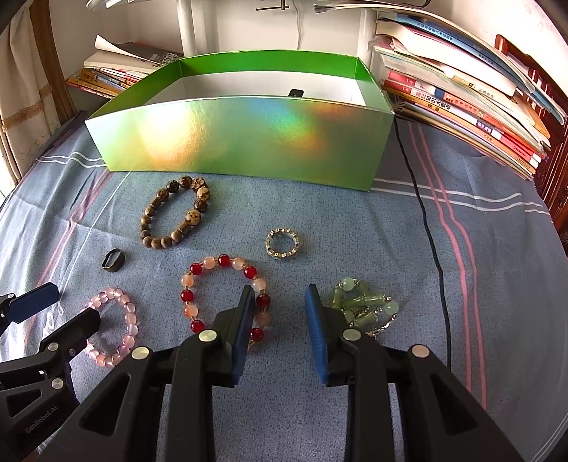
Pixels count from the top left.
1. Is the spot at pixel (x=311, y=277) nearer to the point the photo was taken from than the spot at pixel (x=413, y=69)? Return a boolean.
true
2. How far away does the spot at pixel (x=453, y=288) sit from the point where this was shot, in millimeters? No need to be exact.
Estimated at 126 mm.
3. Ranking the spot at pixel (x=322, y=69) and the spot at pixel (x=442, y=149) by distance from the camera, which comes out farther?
Looks like the spot at pixel (x=322, y=69).
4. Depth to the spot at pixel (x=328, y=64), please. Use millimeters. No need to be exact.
I'd estimate 251 mm.
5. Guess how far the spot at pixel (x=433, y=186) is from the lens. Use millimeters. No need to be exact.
The spot at pixel (x=433, y=186) sits about 188 mm away.
